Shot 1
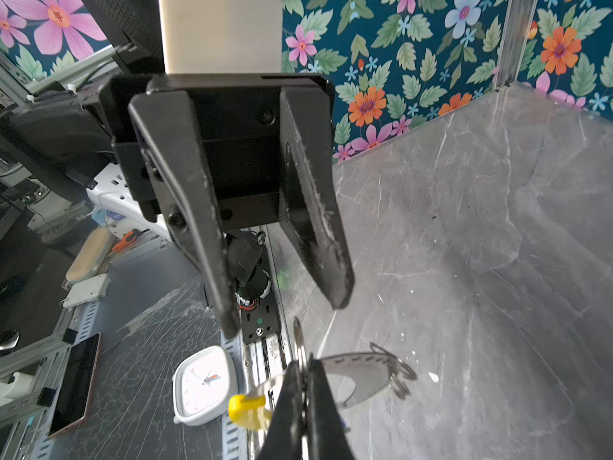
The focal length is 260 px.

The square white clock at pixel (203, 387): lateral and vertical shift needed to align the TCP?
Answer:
153 mm to the left and 309 mm down
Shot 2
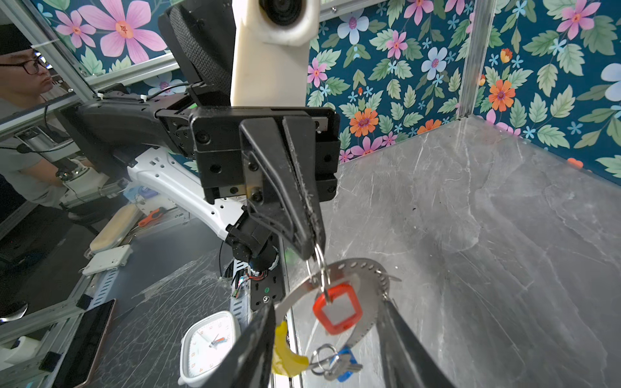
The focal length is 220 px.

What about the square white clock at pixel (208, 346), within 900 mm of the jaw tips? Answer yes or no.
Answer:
yes
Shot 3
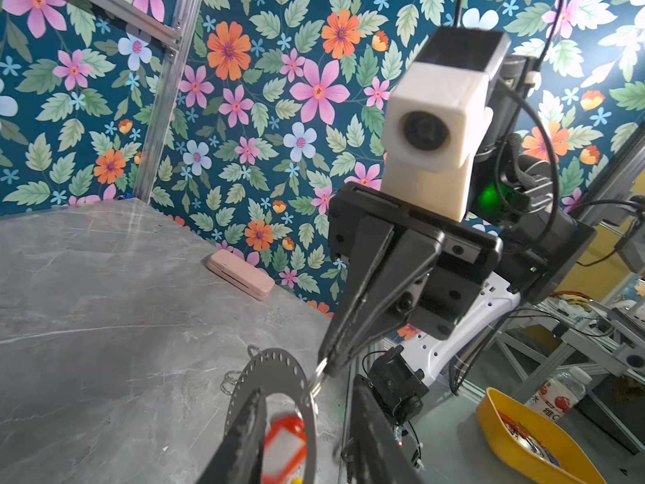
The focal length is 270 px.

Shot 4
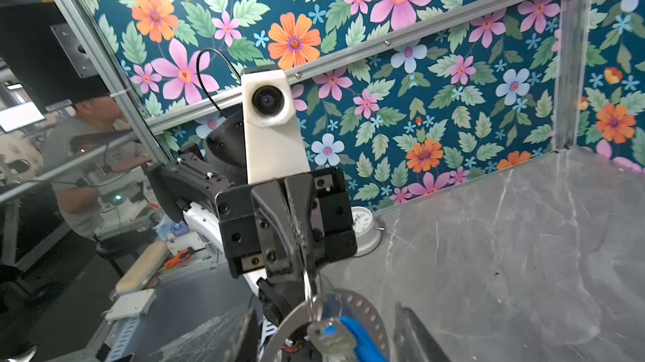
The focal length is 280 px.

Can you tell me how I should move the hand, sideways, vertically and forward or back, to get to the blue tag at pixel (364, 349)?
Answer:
18 mm to the right, 32 mm down and 11 mm forward
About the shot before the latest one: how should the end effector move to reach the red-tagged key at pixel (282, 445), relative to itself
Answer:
9 mm to the left, 15 mm down and 4 mm back
